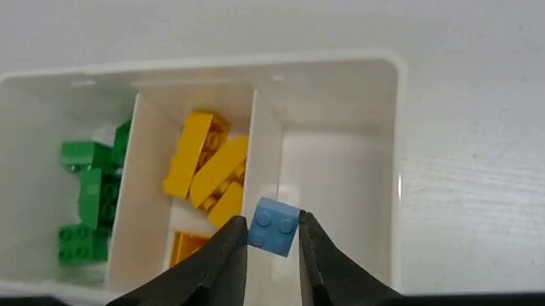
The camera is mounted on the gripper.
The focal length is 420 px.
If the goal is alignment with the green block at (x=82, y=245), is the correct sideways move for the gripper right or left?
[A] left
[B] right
[A] left
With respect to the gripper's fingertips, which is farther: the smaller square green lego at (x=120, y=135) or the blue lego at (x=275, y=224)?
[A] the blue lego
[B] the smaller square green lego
[B] the smaller square green lego
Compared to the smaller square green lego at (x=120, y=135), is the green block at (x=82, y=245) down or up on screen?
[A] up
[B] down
[B] down
